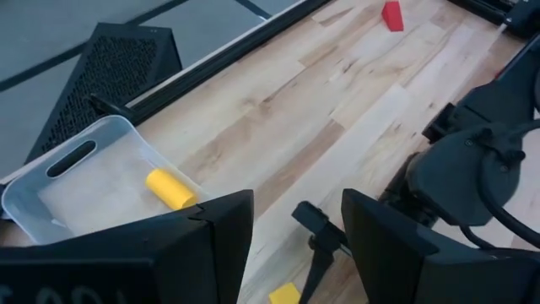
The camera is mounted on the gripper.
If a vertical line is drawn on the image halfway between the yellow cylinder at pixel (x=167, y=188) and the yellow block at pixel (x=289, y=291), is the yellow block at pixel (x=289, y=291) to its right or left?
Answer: Right.
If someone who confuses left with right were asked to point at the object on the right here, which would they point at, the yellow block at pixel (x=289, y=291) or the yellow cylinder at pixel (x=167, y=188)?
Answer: The yellow cylinder.
